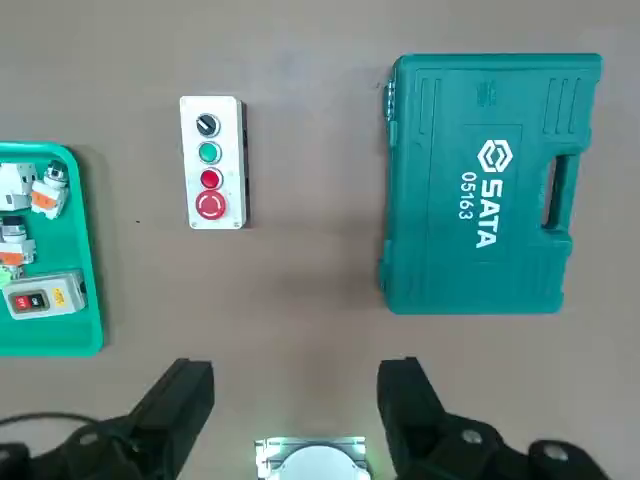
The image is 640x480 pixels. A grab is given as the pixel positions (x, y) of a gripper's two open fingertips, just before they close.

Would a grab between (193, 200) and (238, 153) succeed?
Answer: No

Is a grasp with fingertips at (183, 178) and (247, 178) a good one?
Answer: Yes

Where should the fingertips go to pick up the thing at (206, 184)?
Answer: [[182, 164], [249, 164]]

